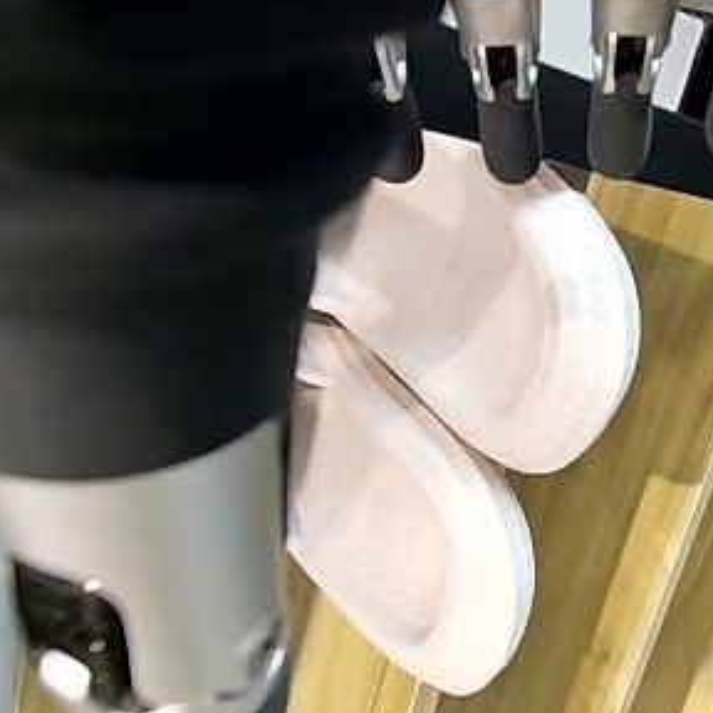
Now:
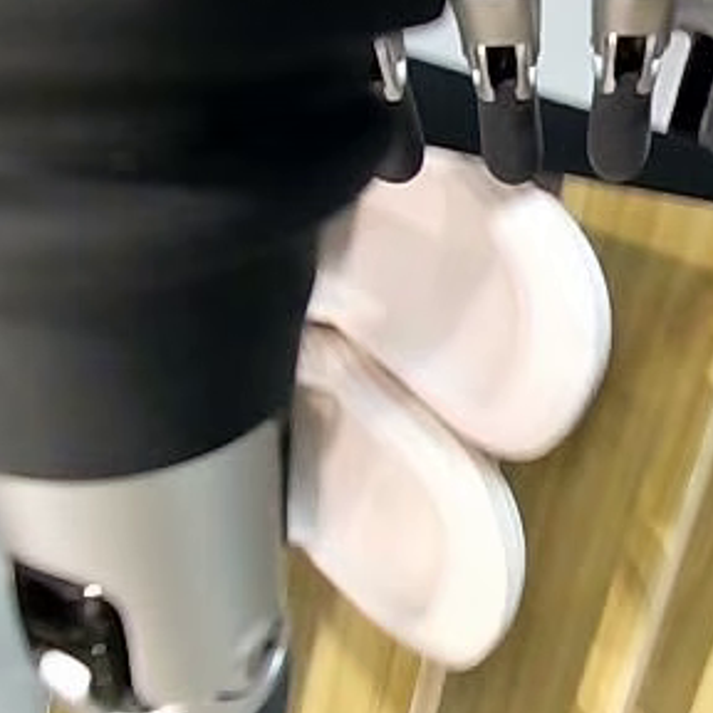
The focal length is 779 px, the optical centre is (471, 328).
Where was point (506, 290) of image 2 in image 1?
[524, 287]
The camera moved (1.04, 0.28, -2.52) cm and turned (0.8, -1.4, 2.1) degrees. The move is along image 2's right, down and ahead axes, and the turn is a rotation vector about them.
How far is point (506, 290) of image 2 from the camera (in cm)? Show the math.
In image 1: (524, 287)
Lens distortion: small
With the camera's turn undone = (524, 287) rotated by (-0.8, 1.4, -2.1) degrees = (542, 296)
Shift in x = 542 - 506 = 36 px
Pixels from centre = 542 - 471 = 71 px
Depth = (focal length · move right - pixels from centre · move ahead) / shift = (779 · 1.04 - 71 · (-2.52)) / 36 = (810.16 - (-178.92)) / 36 = 989.08 / 36 = 27.5 cm
